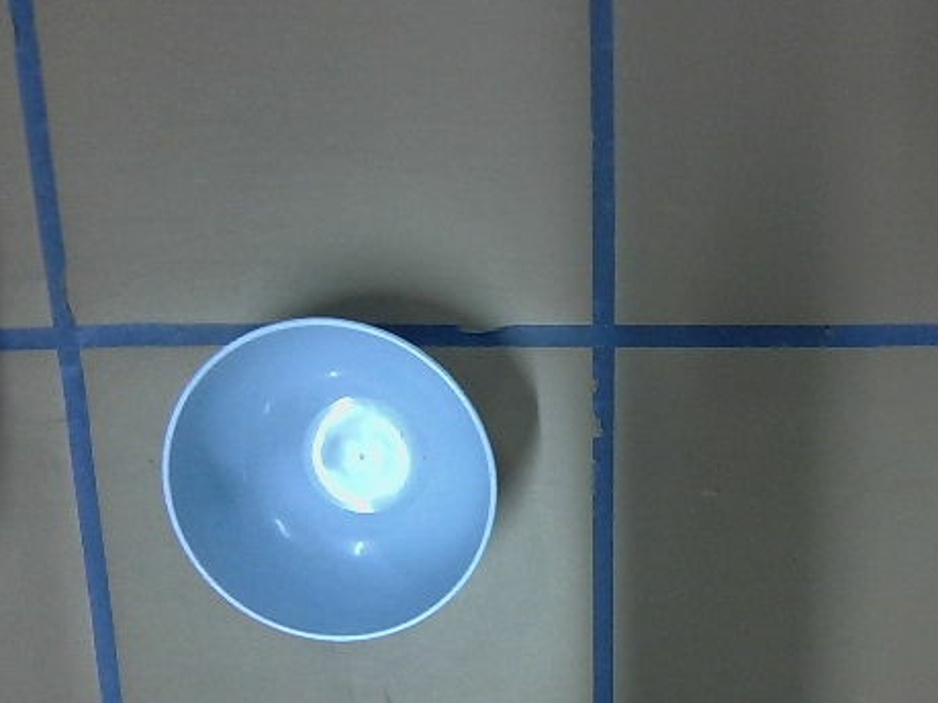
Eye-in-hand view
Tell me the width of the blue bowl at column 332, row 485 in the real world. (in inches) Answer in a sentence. Edge to edge, the blue bowl at column 332, row 485 spans 5.3 inches.
